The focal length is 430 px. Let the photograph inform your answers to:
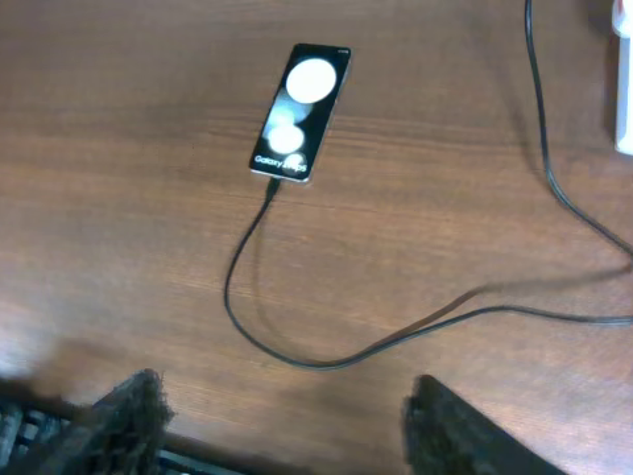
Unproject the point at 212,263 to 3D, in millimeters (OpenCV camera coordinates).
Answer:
(-109, 27, 442)

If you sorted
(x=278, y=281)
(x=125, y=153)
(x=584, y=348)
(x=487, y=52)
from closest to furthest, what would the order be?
1. (x=584, y=348)
2. (x=278, y=281)
3. (x=487, y=52)
4. (x=125, y=153)

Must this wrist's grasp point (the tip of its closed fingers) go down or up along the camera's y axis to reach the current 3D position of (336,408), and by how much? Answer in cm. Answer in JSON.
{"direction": "down", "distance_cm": 11.6}

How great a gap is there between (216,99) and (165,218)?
0.513 ft

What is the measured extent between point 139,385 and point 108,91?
567 mm

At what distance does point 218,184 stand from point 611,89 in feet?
1.302

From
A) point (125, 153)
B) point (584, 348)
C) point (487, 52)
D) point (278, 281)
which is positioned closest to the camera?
point (584, 348)

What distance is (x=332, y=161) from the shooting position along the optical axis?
0.449 meters

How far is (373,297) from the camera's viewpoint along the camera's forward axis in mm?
400

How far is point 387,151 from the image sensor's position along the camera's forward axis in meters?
0.441

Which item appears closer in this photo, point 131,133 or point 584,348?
point 584,348

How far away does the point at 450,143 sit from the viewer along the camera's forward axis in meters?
0.430

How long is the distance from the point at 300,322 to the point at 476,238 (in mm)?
180

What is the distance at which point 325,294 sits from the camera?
410 millimetres

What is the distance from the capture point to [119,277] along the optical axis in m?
0.458

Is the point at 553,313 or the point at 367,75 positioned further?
the point at 367,75

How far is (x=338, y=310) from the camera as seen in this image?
1.322 ft

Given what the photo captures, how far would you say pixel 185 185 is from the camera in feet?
1.565

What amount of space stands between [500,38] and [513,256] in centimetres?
23.4

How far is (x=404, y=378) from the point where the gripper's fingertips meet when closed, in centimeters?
30.5

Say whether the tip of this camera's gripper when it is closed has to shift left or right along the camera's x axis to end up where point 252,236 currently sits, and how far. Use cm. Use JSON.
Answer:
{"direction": "left", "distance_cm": 6.0}

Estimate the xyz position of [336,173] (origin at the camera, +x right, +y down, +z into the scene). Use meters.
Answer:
(0.020, -0.066, 0.444)

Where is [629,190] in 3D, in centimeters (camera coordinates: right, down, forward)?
(27.1, -4.1, 38.6)

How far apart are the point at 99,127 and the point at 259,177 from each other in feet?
0.784

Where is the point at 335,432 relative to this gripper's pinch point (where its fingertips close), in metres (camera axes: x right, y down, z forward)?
(0.023, 0.134, 0.278)

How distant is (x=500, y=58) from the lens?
1.468 ft
